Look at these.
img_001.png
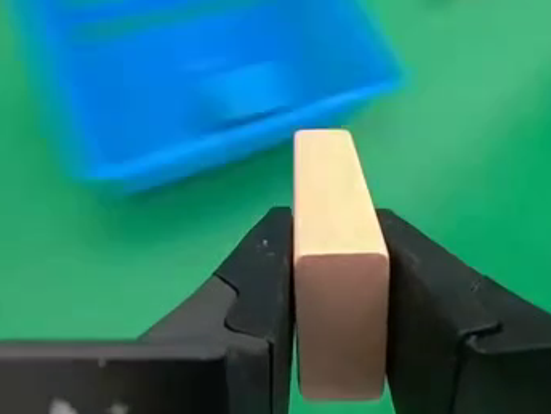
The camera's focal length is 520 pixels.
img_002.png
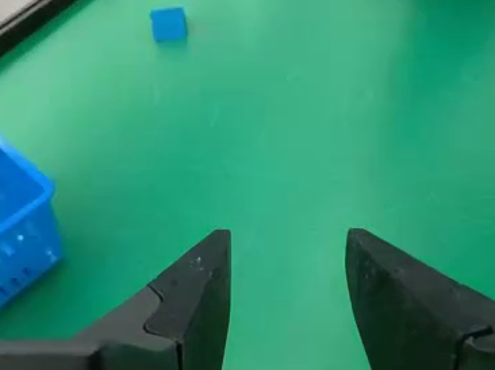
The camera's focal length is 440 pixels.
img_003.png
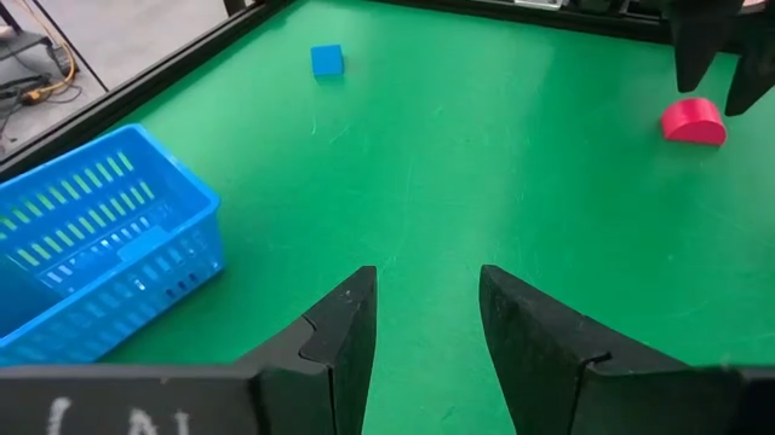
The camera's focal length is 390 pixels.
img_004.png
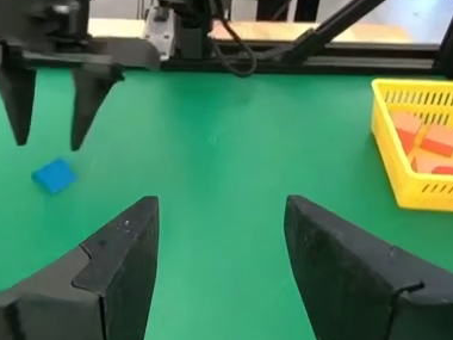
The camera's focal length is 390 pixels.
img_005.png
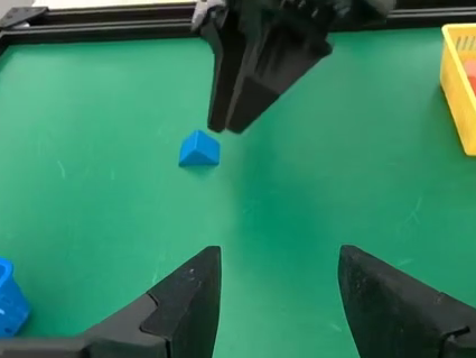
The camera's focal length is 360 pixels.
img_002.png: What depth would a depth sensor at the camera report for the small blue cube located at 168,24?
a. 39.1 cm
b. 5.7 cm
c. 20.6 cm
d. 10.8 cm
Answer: a. 39.1 cm
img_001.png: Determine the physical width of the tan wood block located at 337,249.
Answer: 1.5 cm
